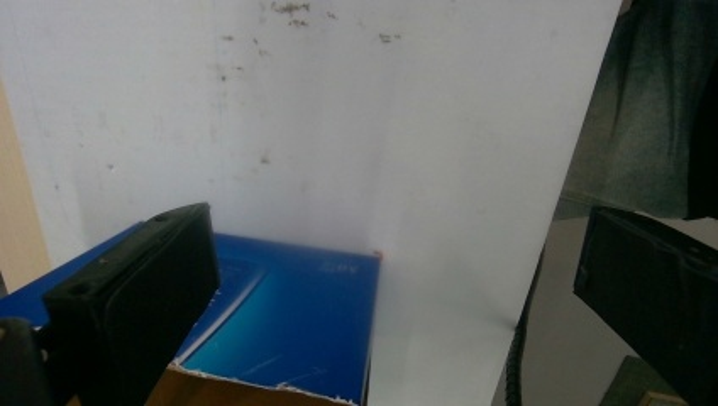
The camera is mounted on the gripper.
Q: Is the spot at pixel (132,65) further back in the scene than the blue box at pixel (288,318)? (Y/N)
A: Y
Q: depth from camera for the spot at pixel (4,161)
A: The spot at pixel (4,161) sits about 36.1 centimeters away.
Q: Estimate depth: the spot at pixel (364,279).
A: 31.9 centimeters from the camera.
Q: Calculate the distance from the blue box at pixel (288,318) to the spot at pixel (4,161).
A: I get 33.7 centimeters.
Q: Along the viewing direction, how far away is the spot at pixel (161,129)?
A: 33.0 centimeters.
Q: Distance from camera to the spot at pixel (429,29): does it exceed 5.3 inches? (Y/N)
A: Y
